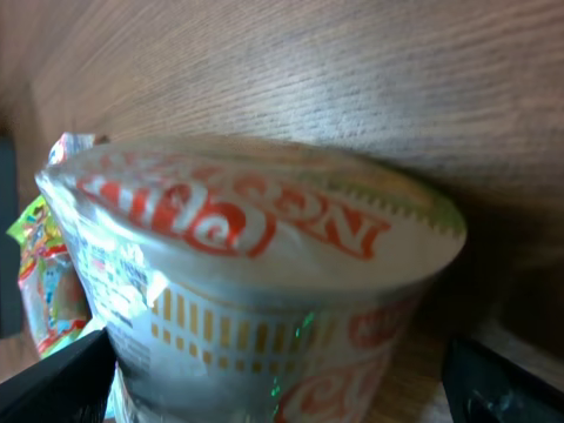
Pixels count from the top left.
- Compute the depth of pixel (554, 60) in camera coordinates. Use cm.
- Its depth is about 9.4 cm.
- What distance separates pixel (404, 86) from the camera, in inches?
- The camera is 4.8 in from pixel (404, 86).
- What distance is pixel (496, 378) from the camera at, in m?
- The camera is 0.073 m from pixel (496, 378).
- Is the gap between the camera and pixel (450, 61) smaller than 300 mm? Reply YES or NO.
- YES.
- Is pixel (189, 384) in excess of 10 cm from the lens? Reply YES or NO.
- NO.
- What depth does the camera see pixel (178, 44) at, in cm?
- It's roughly 21.9 cm from the lens.
